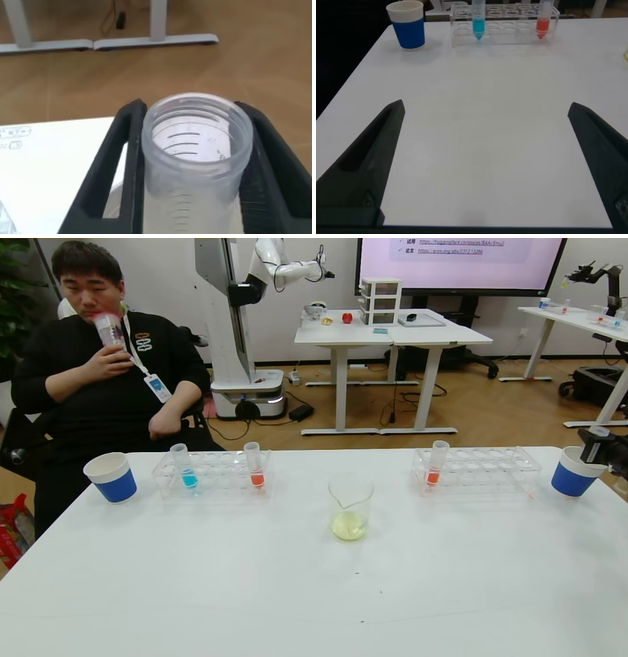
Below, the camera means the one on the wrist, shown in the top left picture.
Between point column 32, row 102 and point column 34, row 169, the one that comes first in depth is point column 34, row 169.
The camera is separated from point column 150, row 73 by 1.50 metres.
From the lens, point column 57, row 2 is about 1.94 metres away.
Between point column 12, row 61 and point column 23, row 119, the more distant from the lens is point column 12, row 61.
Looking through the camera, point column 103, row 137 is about 0.29 metres away.
